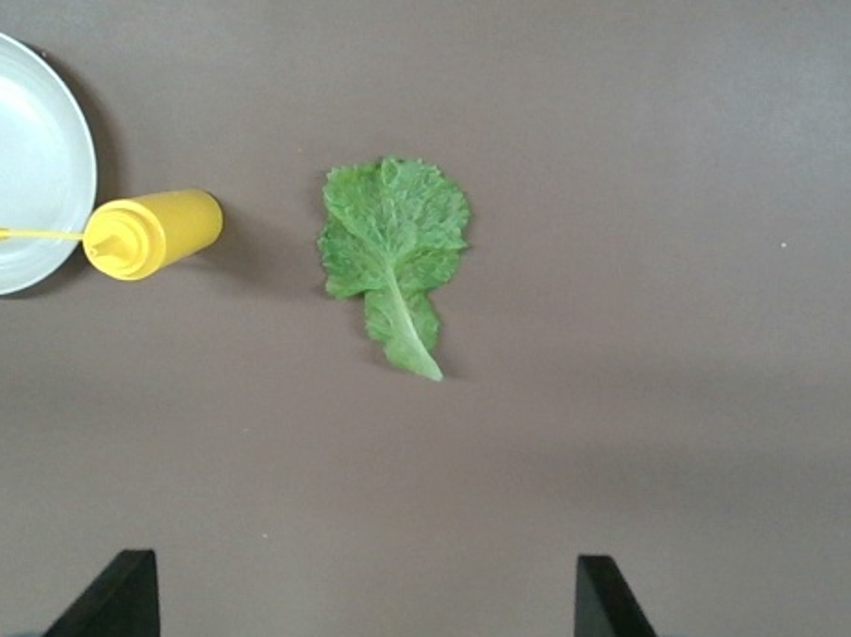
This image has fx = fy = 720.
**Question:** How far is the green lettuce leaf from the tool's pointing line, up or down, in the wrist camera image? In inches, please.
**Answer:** 3.5 up

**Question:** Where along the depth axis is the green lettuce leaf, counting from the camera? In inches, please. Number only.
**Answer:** 21.2

